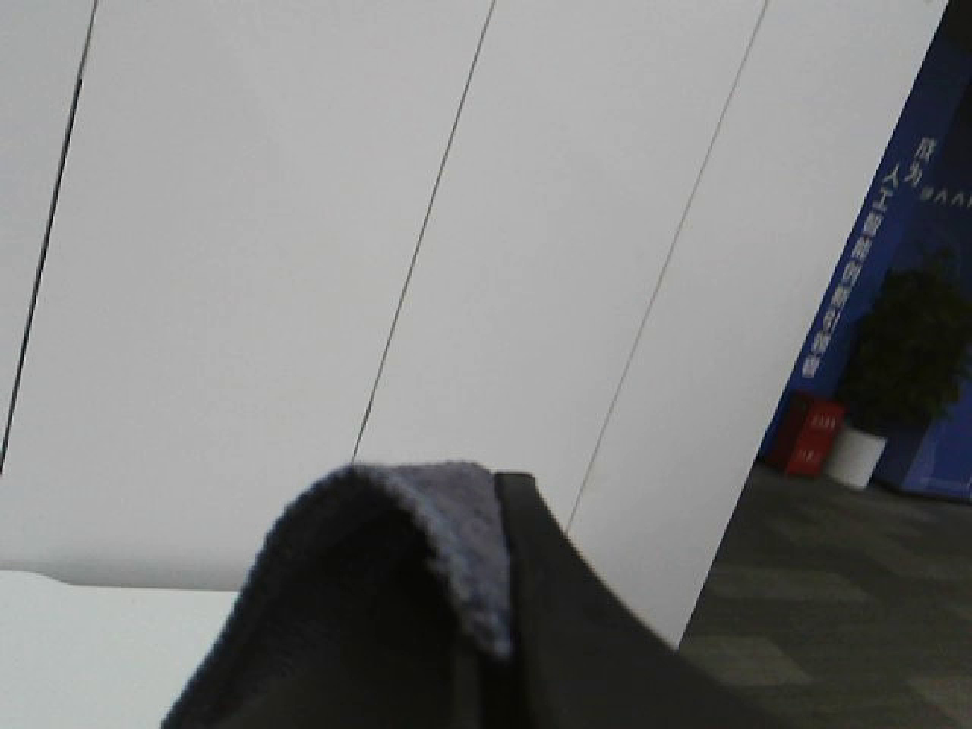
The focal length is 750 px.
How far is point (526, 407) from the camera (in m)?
1.13
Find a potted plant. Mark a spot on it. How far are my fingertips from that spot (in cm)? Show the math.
Where the fingertips would meet: at (482, 528), depth ≈ 12.1 cm
Potted plant: at (896, 357), depth ≈ 498.2 cm
Forward = object depth − fingertip depth = 498.2 − 12.1 = 486.1 cm
Right of the fingertips ≈ 272.5 cm
Down from the fingertips ≈ 13.9 cm
Distance = √(forward² + right² + down²) = √(486.1² + 272.5² + 13.9²) = 557.4 cm
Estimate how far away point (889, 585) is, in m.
3.59
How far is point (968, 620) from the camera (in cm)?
344.3
